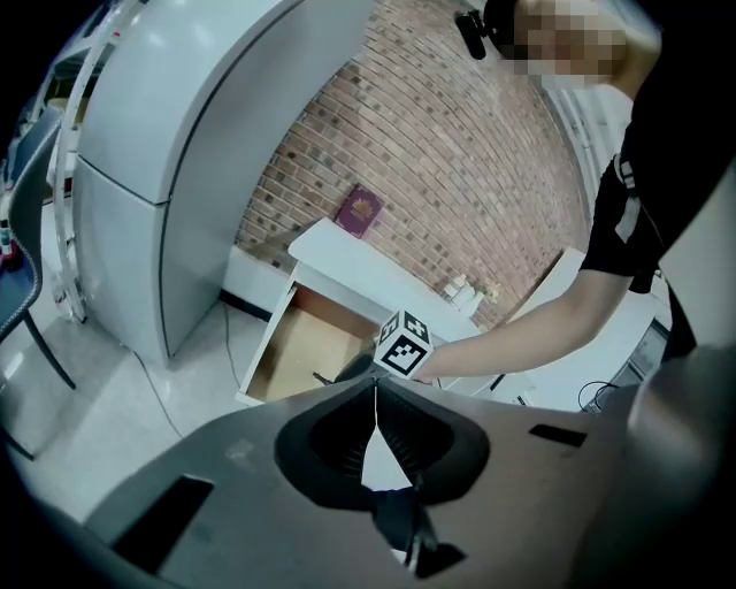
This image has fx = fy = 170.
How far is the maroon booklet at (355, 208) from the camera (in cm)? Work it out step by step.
Real size ≈ 15.2 cm
Opposite edges: (345, 202), (372, 220)
Size in pixels = sqrt((372 - 345)^2 + (220 - 202)^2) = 32 px
Distance from the camera = focal length * real size / size in pixels = 170 * 15.2 / 32 = 80.8 cm
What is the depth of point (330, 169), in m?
0.69
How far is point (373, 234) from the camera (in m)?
0.88
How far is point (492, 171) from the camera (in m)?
0.78
